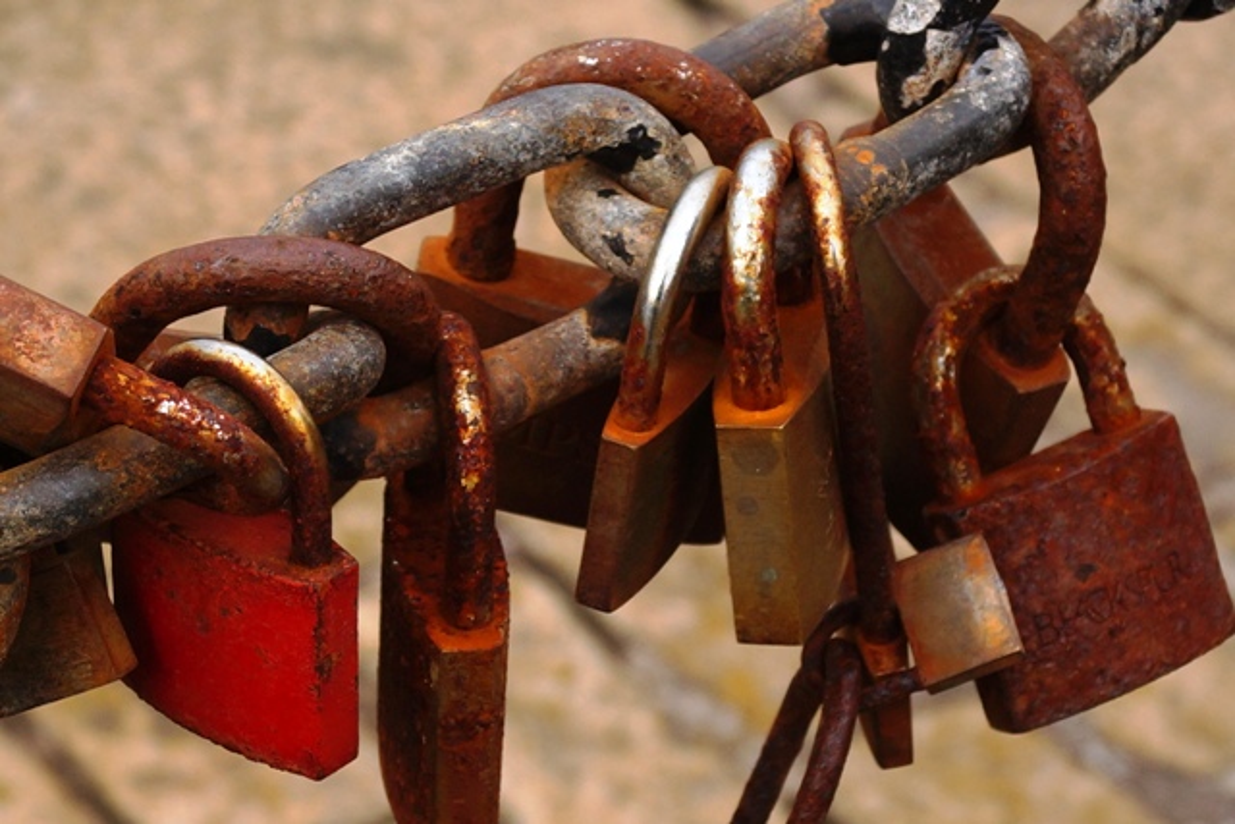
Operator: In the real world, how wide is the red padlock at pixel 247,597?
Robot: My estimate is 3.5 centimeters.
Operator: Estimate how far from the lens the red padlock at pixel 247,597 is.
Robot: 51.7 centimeters, roughly.
Operator: How long is the red padlock at pixel 247,597 in reality?
Robot: Somewhere around 6.3 centimeters.
